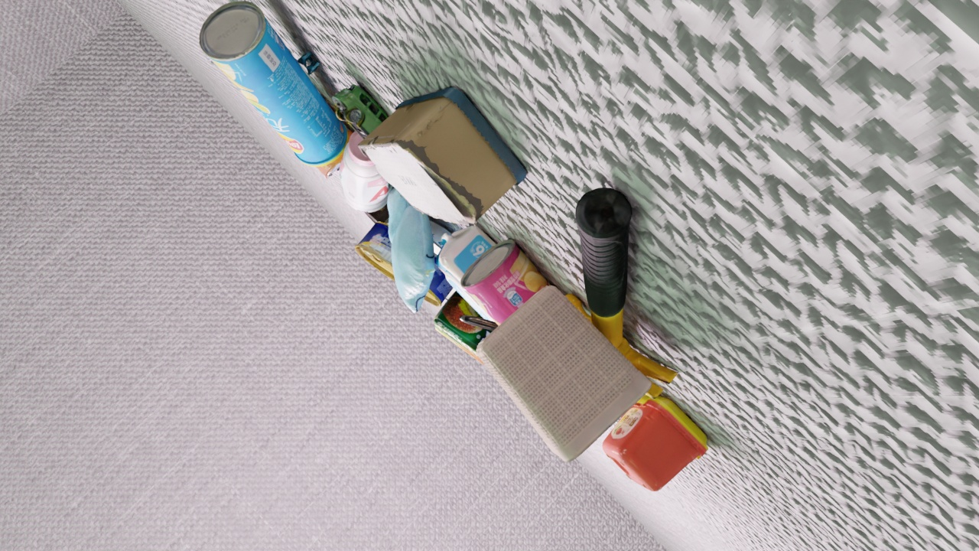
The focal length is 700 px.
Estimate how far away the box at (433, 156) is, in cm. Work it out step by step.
Opposite edges: (399, 105), (489, 208)
True size ~ 10.7 cm
Size in the image = sqrt((489 - 399)**2 + (208 - 105)**2) = 137 px
Depth = focal length * true size / size in the image = 700 * 10.7 / 137 = 54.7 cm
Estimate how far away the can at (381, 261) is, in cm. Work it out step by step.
Opposite edges: (366, 234), (444, 299)
True size ~ 13.7 cm
Size in the image = sqrt((444 - 366)**2 + (299 - 234)**2) = 102 px
Depth = focal length * true size / size in the image = 700 * 13.7 / 102 = 94.0 cm
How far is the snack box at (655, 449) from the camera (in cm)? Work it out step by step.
Opposite edges: (625, 473), (685, 413)
True size ~ 8.8 cm
Size in the image = sqrt((685 - 625)**2 + (473 - 413)**2) = 85 px
Depth = focal length * true size / size in the image = 700 * 8.8 / 85 = 72.5 cm
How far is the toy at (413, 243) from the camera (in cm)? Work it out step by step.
Opposite edges: (402, 196), (414, 312)
True size ~ 14.0 cm
Size in the image = sqrt((414 - 402)**2 + (312 - 196)**2) = 117 px
Depth = focal length * true size / size in the image = 700 * 14.0 / 117 = 83.8 cm
